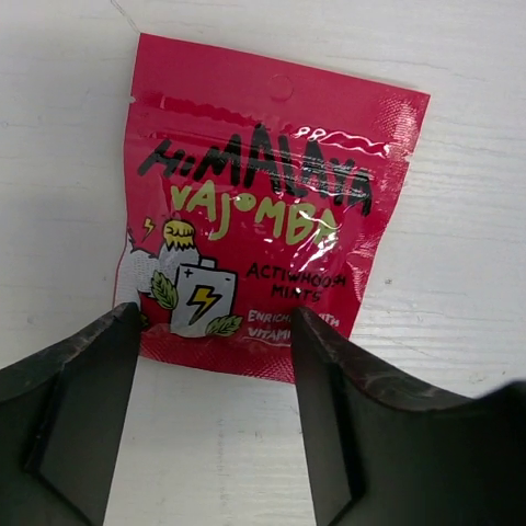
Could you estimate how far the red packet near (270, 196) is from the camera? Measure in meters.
0.122

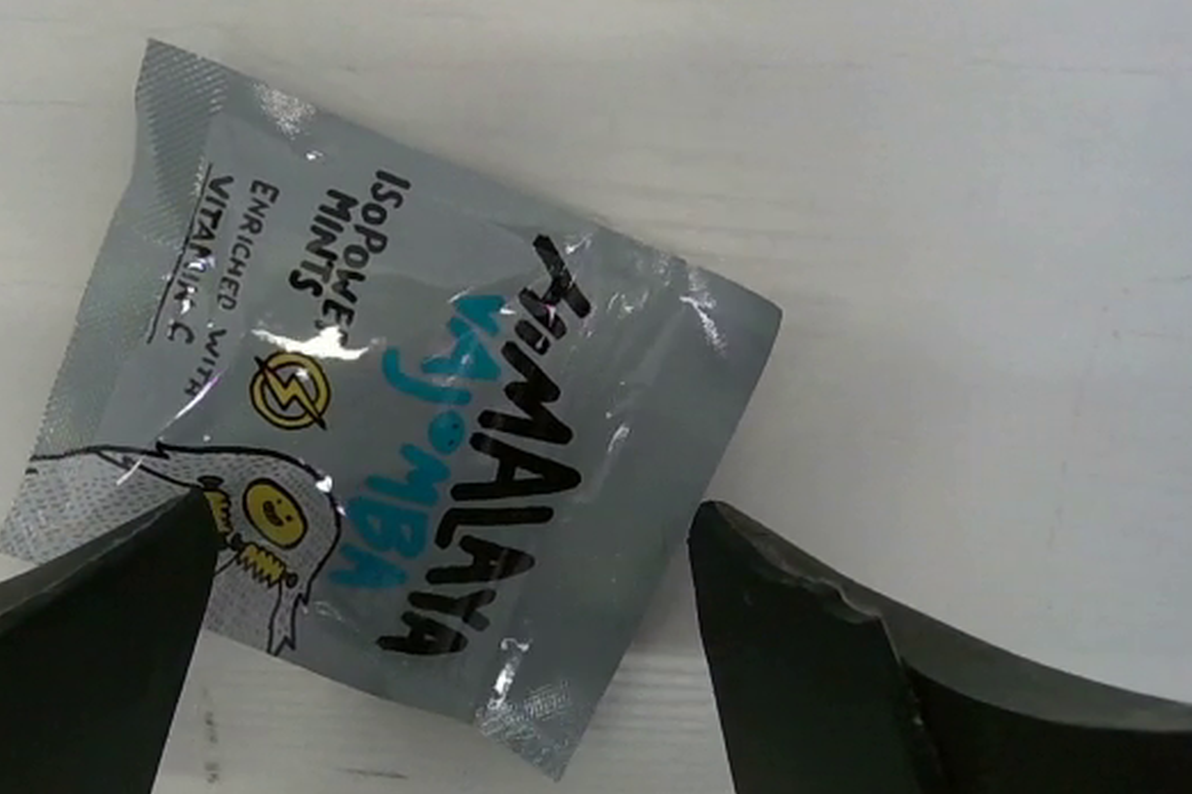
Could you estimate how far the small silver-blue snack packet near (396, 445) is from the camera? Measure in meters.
0.147

